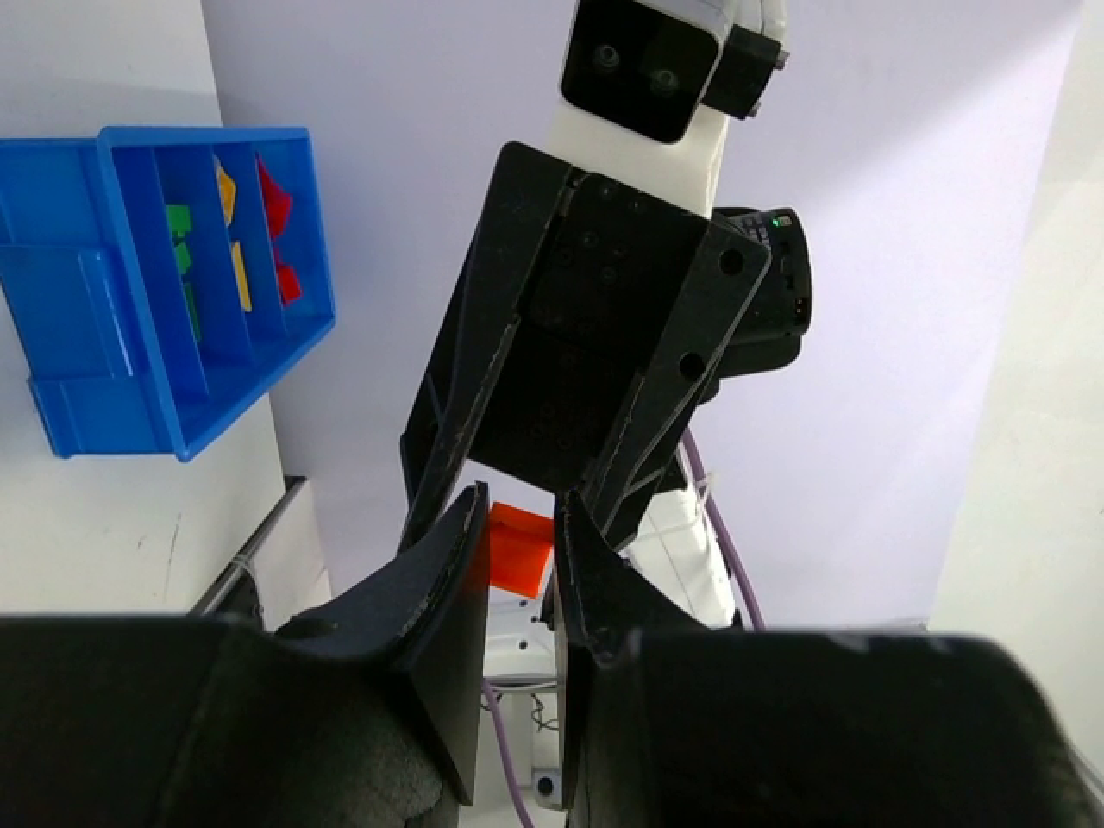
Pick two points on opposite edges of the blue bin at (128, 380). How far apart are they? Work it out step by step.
Actual span ≈ 20.2 cm
Edges: (167, 128), (167, 452)
Apparent span = 452 - 128 = 324 px
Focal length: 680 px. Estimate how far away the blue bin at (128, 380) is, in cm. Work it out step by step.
Distance from the camera = focal length × actual span / apparent span = 680 × 20.2 / 324 = 42.4 cm
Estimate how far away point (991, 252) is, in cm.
76.6
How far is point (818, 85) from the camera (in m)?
0.693
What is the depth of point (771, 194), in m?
0.733
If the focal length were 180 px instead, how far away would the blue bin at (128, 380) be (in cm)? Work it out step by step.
Distance from the camera = focal length × actual span / apparent span = 180 × 20.2 / 324 = 11.2 cm
